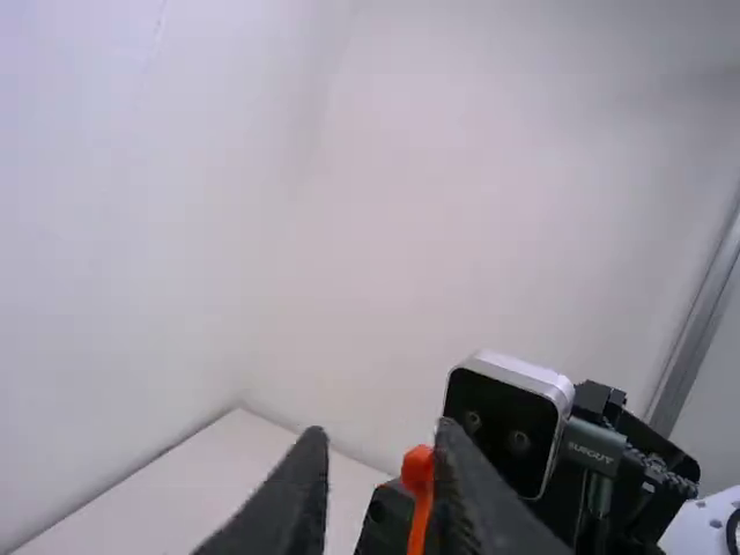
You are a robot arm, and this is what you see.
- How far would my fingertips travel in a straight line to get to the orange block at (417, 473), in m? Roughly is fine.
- Approx. 0.01 meters.
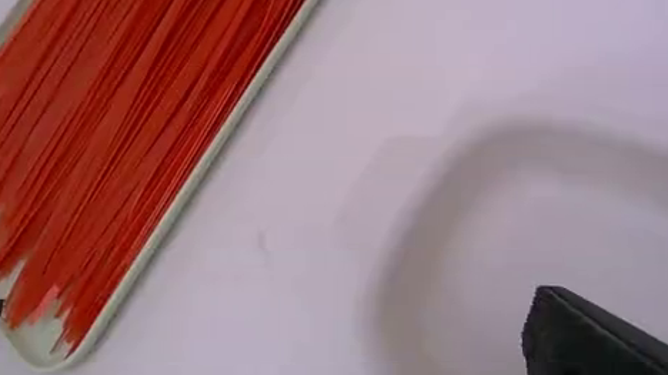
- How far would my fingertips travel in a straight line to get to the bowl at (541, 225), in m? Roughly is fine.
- Approx. 0.20 meters.
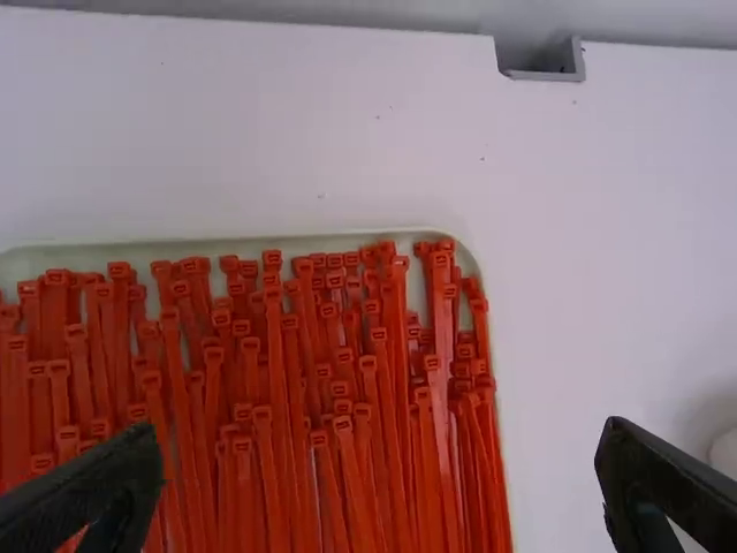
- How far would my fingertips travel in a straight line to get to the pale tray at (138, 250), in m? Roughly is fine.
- Approx. 0.19 meters.
